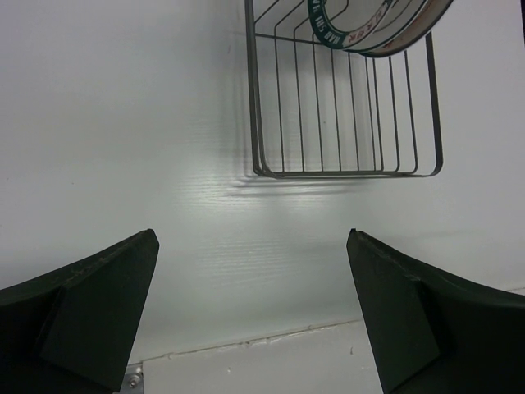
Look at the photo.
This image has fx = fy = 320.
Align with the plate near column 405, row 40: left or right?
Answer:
Right.
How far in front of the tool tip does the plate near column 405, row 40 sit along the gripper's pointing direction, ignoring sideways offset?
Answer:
Approximately 13.0 inches.
